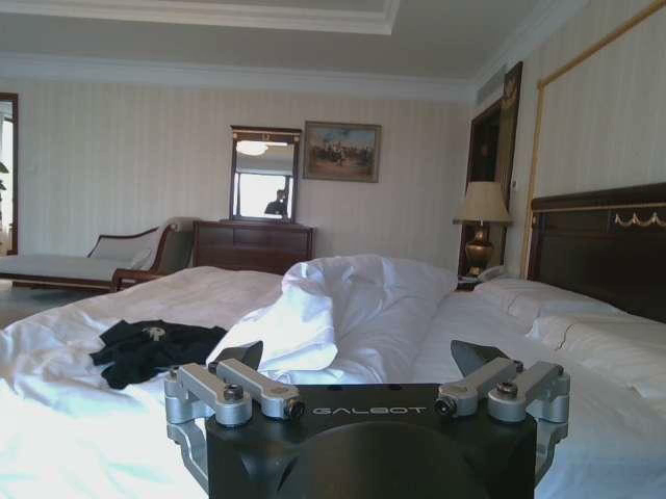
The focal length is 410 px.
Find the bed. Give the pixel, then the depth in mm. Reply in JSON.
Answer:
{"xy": [359, 359], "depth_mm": 857}

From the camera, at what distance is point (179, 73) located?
4.25 metres

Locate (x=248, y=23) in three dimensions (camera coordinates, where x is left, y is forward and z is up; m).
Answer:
(0.696, 3.273, 1.859)

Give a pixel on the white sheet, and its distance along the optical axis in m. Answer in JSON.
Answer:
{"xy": [73, 438], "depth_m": 0.758}

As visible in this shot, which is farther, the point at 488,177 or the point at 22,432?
the point at 488,177

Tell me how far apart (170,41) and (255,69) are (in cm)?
86.8

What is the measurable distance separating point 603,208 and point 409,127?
265.1cm

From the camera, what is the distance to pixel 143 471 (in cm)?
75.4

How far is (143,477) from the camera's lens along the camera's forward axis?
753mm

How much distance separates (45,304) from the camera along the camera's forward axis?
369.8cm

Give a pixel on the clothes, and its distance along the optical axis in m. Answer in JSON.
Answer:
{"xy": [157, 348], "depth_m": 0.945}

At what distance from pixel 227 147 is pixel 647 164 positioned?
364.5cm

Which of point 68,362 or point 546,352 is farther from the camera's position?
point 546,352

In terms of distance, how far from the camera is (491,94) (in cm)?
372.9

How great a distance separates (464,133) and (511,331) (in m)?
3.13

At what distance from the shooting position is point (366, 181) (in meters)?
4.31

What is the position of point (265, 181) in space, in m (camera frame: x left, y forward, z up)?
(0.723, 4.304, 0.768)

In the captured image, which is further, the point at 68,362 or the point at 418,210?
the point at 418,210

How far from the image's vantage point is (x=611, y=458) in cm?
78.9

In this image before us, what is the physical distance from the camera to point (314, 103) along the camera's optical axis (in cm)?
426.0
